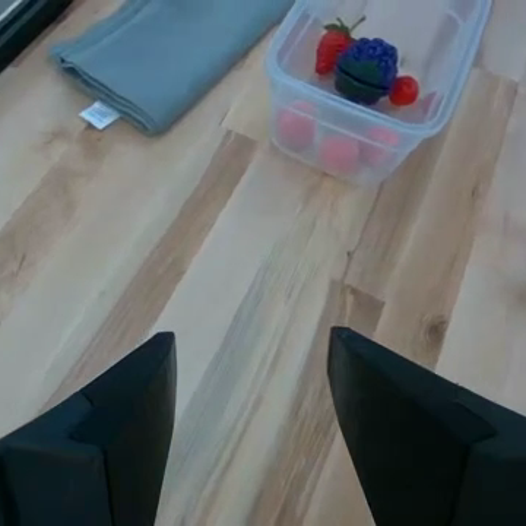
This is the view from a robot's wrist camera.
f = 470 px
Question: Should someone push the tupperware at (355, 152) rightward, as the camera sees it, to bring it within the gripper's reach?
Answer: no

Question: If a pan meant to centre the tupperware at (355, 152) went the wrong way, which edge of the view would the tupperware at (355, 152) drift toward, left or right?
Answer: right

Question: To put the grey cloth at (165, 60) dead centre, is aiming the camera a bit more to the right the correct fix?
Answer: no

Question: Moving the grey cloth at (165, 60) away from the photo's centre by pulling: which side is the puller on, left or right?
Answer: left

